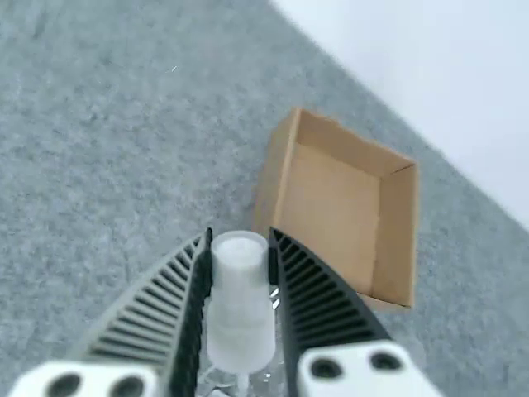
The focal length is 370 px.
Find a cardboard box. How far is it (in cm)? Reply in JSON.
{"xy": [388, 208], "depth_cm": 38.4}
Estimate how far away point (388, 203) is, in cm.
38.5
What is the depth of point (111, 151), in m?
0.291
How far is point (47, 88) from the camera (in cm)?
28.5
